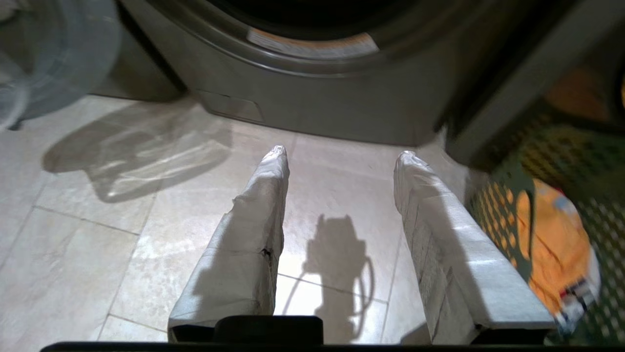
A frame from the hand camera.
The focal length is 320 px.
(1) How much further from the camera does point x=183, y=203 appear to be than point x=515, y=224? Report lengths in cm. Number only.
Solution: 28.4
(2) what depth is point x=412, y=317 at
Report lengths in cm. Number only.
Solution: 72.5
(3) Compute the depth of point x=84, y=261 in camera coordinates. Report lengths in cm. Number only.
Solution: 83.7
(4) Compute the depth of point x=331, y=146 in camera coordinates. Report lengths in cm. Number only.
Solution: 85.6
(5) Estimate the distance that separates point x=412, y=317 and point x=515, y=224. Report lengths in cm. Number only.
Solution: 31.1
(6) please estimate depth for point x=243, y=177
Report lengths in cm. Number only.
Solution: 86.1
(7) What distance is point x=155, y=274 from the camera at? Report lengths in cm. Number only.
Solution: 80.9
